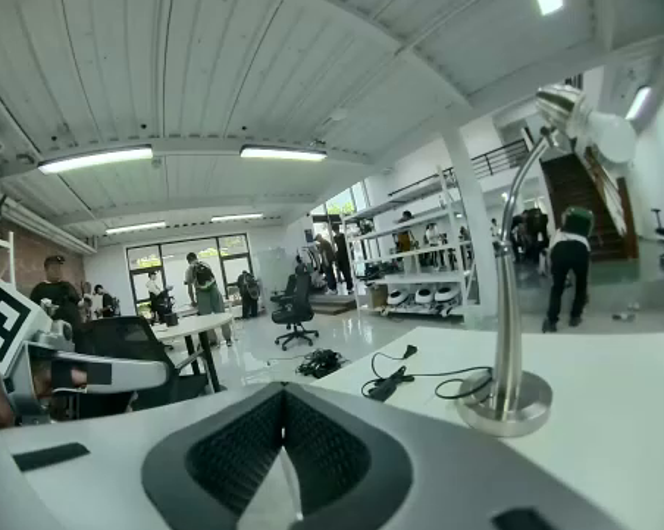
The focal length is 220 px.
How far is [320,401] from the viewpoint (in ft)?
0.27

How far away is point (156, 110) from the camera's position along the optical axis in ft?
4.89

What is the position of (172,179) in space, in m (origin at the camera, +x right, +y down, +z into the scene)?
(-2.382, -1.373, 2.759)

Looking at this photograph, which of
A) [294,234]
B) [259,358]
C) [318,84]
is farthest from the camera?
[294,234]

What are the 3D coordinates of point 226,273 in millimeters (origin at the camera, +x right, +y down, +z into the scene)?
(-2190, 173, 4310)

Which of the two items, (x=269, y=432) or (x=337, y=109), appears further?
(x=337, y=109)

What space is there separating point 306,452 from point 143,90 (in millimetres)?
2499

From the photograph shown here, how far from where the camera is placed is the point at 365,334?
289.4 centimetres

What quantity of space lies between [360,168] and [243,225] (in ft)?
8.88

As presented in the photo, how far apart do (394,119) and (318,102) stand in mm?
1171

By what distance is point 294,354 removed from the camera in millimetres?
2519

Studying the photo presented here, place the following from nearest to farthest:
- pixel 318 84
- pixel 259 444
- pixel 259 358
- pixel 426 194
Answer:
1. pixel 259 444
2. pixel 318 84
3. pixel 259 358
4. pixel 426 194

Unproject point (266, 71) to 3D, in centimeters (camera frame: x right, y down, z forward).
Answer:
(-48.9, -174.1, 157.9)

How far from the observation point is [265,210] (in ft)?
15.27

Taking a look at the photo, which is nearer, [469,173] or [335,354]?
[335,354]

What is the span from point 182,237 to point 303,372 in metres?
3.97

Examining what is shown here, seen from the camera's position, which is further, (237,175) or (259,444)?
(237,175)

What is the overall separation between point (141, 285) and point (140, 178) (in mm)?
2477

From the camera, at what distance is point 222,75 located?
57.32 inches

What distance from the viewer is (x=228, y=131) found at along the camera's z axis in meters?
2.23

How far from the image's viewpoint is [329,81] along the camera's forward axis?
190.3 cm

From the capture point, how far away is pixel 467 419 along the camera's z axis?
0.867ft

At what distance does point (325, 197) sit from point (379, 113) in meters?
2.31
